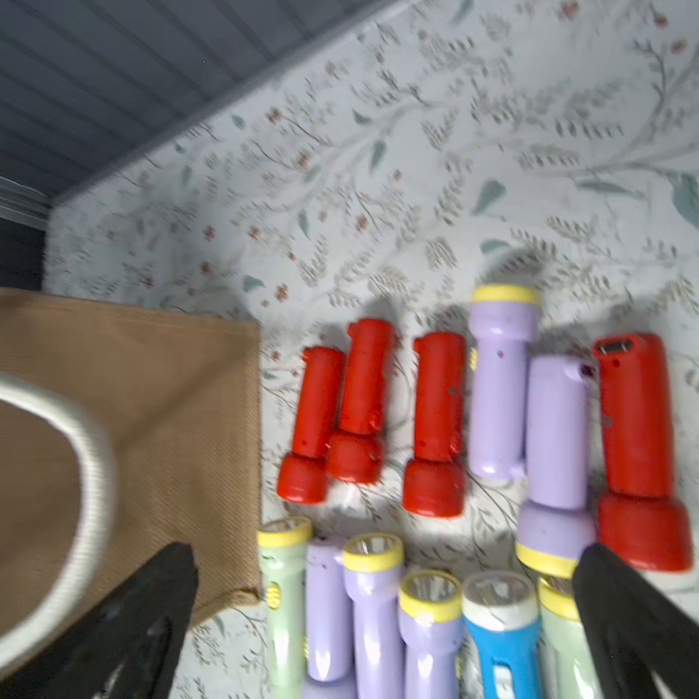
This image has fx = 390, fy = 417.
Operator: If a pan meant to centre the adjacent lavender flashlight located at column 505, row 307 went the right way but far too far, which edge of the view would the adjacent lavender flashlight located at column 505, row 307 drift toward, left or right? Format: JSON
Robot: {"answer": "left"}
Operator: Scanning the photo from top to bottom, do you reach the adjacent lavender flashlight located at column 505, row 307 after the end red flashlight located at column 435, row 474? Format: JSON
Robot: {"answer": "no"}
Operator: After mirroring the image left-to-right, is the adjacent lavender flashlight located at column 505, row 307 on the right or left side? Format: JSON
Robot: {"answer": "left"}
